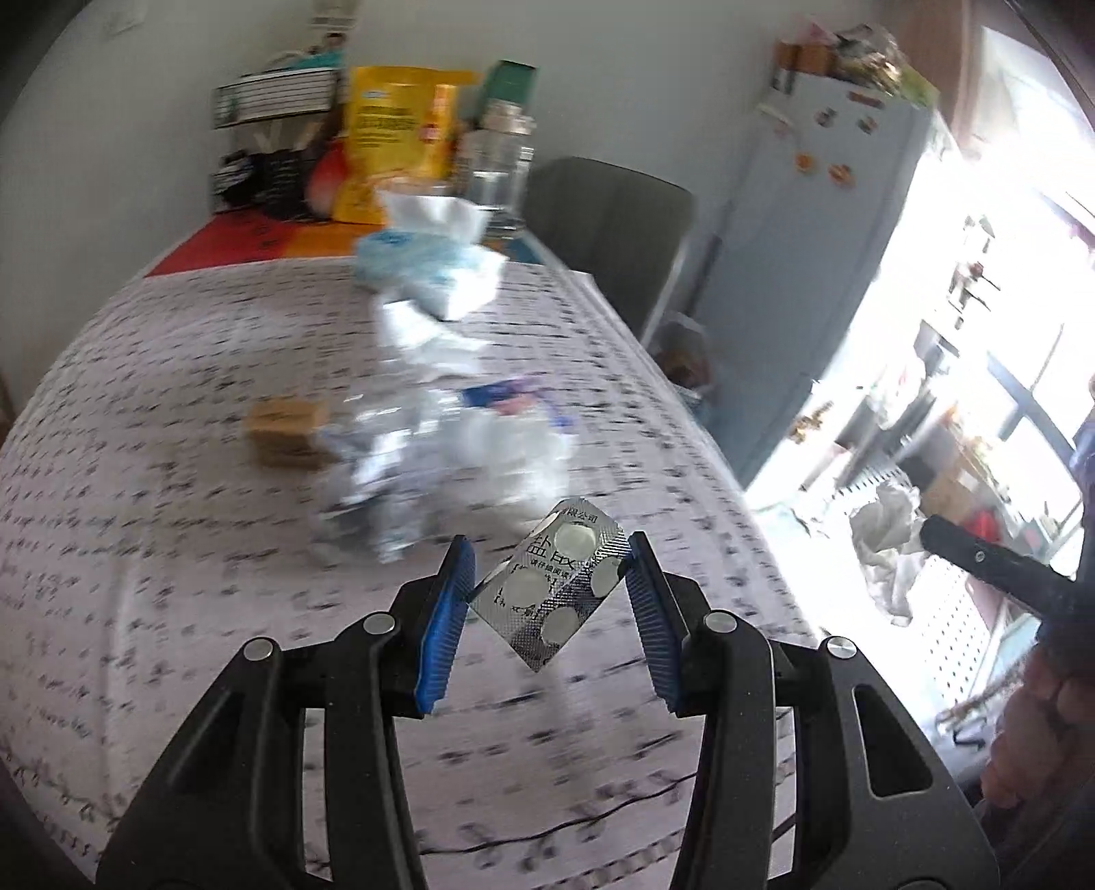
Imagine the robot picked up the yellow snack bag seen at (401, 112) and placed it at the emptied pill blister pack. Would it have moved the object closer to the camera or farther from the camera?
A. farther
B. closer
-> B
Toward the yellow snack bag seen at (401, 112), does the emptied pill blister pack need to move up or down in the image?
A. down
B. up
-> B
